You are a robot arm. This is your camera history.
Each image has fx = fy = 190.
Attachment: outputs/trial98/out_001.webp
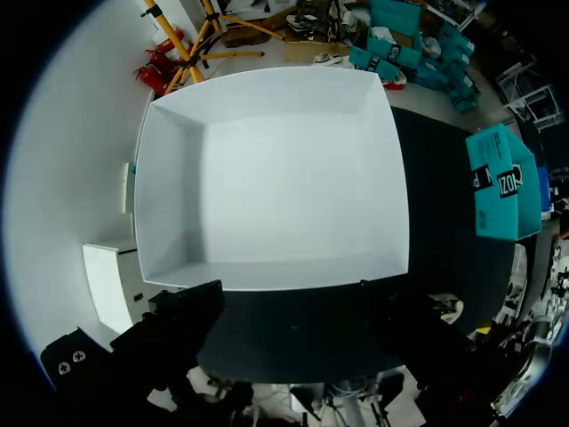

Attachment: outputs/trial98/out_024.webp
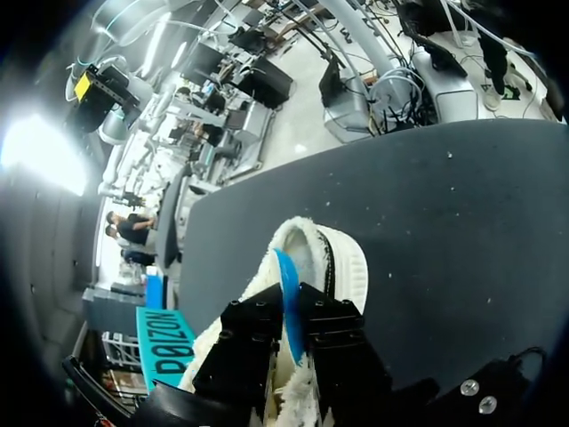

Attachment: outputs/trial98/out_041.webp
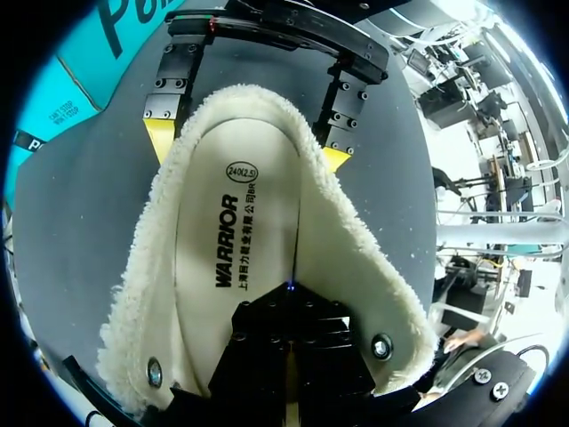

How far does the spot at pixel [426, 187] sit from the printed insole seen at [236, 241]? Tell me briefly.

Just about 233 mm.

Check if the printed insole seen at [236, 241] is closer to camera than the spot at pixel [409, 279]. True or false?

true

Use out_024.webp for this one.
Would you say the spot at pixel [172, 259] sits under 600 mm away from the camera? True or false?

false

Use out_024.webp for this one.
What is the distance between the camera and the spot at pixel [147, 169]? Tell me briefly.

Close to 2238 mm.

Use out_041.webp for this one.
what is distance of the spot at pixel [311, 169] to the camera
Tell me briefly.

Approximately 88 mm.

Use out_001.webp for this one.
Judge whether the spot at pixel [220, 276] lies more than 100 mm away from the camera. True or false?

true

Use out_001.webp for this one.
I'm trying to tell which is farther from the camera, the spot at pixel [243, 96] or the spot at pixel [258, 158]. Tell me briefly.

The spot at pixel [258, 158] is more distant.

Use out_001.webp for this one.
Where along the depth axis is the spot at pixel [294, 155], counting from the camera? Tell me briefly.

334 mm from the camera.

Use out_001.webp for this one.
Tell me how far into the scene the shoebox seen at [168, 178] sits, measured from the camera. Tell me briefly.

The depth is 293 mm.

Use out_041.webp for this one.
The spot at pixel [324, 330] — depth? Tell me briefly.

The depth is 66 mm.

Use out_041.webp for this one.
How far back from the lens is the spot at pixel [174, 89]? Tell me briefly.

Maybe 63 mm.

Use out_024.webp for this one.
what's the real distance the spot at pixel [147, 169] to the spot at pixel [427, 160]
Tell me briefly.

Around 3232 mm, point to point.

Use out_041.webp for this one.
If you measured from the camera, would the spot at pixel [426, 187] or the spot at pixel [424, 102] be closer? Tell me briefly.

The spot at pixel [426, 187] is the nearer one.

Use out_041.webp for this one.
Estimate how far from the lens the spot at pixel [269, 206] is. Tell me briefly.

That's 100 mm.

